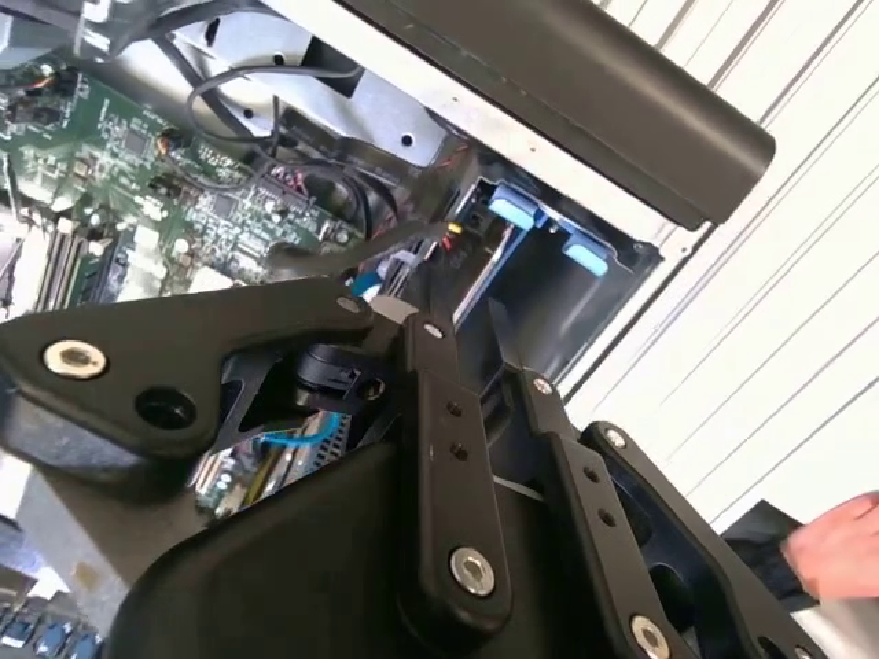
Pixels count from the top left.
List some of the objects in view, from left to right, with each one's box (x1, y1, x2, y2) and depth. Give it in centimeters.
1. green circuit board: [0, 59, 363, 306], 32.3 cm
2. black cable: [154, 34, 253, 136], 31.6 cm
3. black cable: [159, 151, 265, 192], 31.9 cm
4. black cable: [185, 65, 361, 144], 22.7 cm
5. black cable: [257, 111, 374, 240], 31.6 cm
6. black cable: [356, 169, 400, 222], 32.8 cm

